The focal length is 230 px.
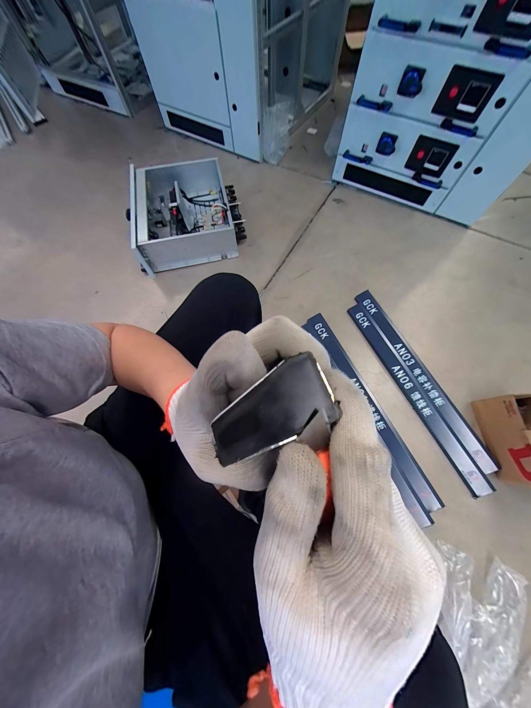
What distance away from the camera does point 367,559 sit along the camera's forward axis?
88 mm

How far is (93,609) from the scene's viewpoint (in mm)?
193

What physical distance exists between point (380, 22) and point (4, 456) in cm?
163.2

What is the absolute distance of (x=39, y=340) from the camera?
10.01 inches

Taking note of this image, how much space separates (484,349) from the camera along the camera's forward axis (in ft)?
3.240

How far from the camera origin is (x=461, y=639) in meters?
0.610

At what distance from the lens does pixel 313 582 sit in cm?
10.0

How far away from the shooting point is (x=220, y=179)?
48.83 inches

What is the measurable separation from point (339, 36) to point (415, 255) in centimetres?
194.1

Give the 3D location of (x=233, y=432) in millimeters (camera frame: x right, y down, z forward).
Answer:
(-15, 37, 108)

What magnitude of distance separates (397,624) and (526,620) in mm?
1197

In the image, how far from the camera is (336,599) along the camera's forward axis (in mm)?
91

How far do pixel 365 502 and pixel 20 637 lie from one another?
26.3cm

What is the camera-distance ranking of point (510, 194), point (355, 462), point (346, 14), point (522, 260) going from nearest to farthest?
point (355, 462) < point (522, 260) < point (510, 194) < point (346, 14)

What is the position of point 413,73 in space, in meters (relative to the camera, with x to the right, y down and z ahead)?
(0.593, -1.122, 0.913)

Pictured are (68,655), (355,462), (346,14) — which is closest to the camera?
(355,462)

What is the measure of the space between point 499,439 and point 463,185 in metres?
1.178

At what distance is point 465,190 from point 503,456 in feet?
4.012

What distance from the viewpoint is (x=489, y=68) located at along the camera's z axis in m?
0.827

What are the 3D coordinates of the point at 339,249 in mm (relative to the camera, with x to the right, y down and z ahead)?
(381, -535, 1168)

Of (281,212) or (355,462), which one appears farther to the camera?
(281,212)

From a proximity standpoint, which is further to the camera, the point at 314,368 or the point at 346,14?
the point at 346,14

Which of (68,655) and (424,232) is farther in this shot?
(424,232)
